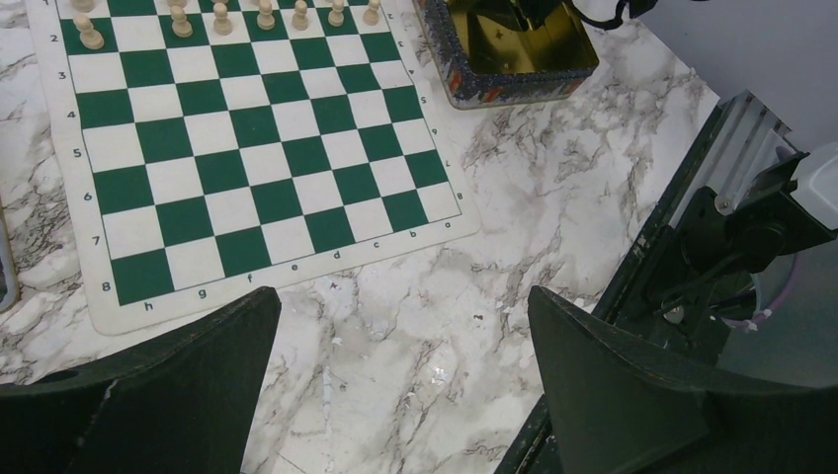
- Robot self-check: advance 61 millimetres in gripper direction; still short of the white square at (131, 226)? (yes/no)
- yes
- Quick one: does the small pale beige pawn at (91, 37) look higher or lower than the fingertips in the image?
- The small pale beige pawn at (91, 37) is higher in the image.
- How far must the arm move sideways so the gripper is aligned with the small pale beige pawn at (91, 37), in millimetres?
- About 273 millimetres to the left, I think.
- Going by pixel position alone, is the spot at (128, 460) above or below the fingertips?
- In the picture, the spot at (128, 460) is below the fingertips.
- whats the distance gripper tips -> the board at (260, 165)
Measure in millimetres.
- approx 282 millimetres
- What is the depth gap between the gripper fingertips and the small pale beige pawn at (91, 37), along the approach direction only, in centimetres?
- Looks like 28.7 centimetres.
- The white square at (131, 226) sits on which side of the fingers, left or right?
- Left.
